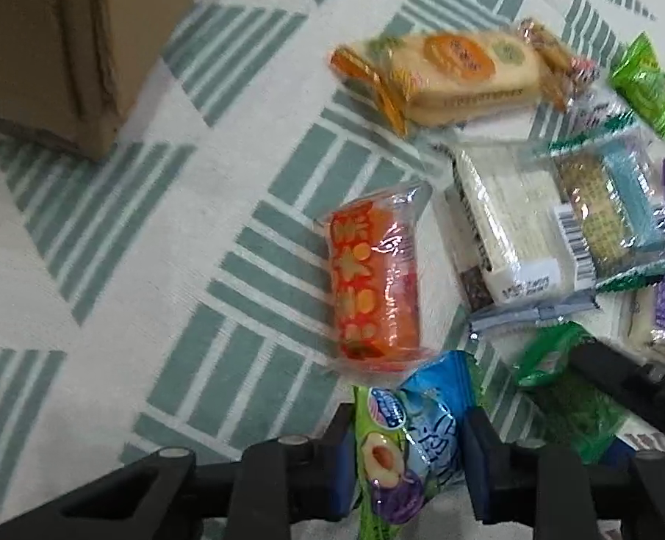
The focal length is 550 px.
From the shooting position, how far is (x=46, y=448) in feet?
0.487

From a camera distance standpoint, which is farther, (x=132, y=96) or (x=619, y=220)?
(x=619, y=220)

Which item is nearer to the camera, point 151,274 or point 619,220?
point 151,274

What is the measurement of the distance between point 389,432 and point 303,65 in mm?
150

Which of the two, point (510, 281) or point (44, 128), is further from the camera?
point (510, 281)

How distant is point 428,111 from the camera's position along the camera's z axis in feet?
0.682

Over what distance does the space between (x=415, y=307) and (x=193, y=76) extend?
4.74 inches

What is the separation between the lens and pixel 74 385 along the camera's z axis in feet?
0.514

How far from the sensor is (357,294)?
0.172 meters

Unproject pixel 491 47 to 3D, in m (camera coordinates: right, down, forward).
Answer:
(0.067, -0.099, 0.219)

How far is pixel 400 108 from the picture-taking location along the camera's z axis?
0.199 meters

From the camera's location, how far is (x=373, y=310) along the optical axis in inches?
6.66

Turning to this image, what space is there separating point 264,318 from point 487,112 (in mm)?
129

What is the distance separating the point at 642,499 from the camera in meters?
0.075

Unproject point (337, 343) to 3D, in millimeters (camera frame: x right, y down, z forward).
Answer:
(2, 25, 183)

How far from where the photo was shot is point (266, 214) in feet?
0.624

